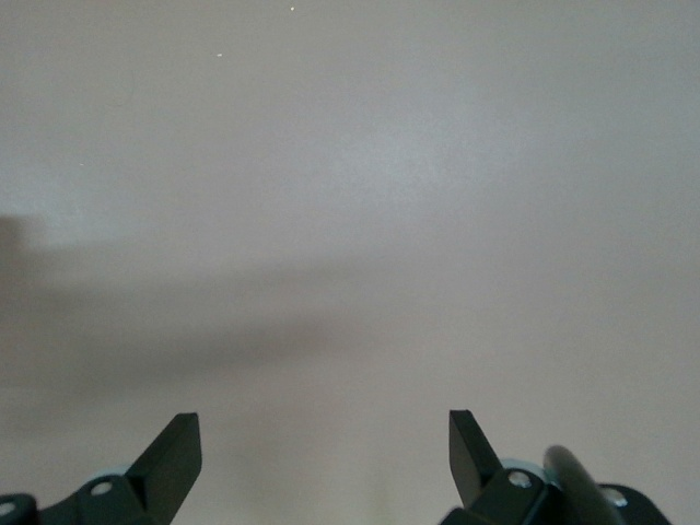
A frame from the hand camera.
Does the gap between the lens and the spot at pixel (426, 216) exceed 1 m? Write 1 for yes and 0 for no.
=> 0
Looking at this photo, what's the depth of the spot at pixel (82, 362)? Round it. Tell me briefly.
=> 0.61 m or so.
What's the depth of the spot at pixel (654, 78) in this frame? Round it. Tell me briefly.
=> 0.57 m or so.
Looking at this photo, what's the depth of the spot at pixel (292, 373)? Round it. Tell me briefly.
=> Close to 0.62 m.
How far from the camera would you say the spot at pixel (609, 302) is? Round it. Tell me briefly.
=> Around 0.61 m.
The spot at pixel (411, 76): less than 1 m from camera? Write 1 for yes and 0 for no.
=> 1
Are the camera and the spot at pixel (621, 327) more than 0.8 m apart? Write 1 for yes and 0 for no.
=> 0
